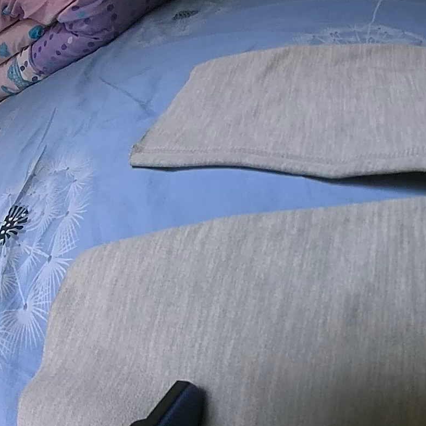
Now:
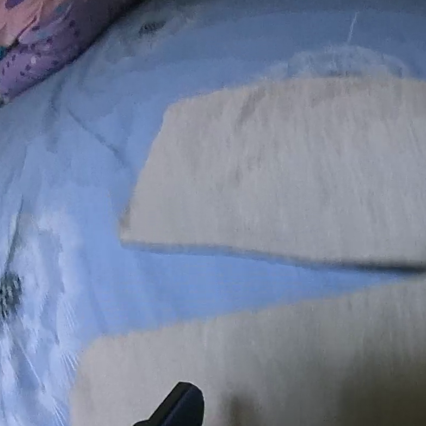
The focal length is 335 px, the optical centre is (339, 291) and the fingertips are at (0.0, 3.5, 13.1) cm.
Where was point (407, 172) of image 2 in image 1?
[425, 110]
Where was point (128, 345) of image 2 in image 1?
[118, 253]
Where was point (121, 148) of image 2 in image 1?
[147, 102]
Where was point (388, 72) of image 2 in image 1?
[409, 43]
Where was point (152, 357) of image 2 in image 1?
[141, 264]
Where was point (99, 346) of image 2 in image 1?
[88, 256]
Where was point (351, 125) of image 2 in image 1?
[370, 78]
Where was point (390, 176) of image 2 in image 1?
[408, 112]
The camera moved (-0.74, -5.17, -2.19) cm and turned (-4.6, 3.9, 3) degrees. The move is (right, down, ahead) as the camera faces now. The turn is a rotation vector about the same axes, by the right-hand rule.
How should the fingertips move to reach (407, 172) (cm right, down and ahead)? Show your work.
In image 1: (425, 110)
Lens distortion: too large to triangulate
Depth by eye ≈ 19.2 cm
Right of the camera ≈ 4.2 cm
Down from the camera ≈ -7.3 cm
Offset = (right, down, depth) - fingertips = (4.2, -7.3, 19.2) - (0.0, 3.5, 13.1) = (4.2, -10.8, 6.1) cm
Between the fingers? no
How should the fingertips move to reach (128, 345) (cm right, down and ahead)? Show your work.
In image 1: (118, 253)
Lens distortion: too large to triangulate
Depth by eye ≈ 14.2 cm
Right of the camera ≈ -10.5 cm
Down from the camera ≈ 2.7 cm
Offset = (right, down, depth) - fingertips = (-10.5, 2.7, 14.2) - (0.0, 3.5, 13.1) = (-10.5, -0.8, 1.1) cm
Between the fingers? no
